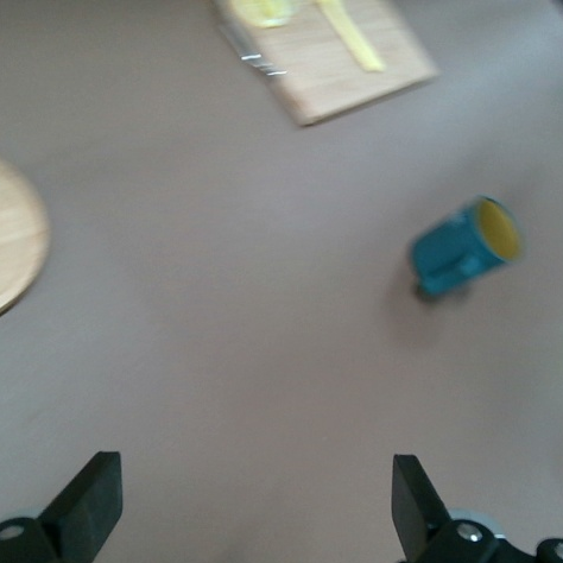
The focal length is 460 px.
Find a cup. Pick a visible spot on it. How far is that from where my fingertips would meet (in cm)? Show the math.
Where the fingertips would meet: at (258, 464), depth ≈ 16.4 cm
Cup: at (478, 240), depth ≈ 46.9 cm
Ahead = object depth − fingertip depth = 46.9 − 16.4 = 30.5 cm
Right of the fingertips ≈ 20.5 cm
Down from the fingertips ≈ -11.3 cm
Distance = √(ahead² + right² + down²) = √(30.5² + 20.5² + (-11.3)²) = 38.4 cm
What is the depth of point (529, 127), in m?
0.896
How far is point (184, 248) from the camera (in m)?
0.391
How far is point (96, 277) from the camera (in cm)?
34.3
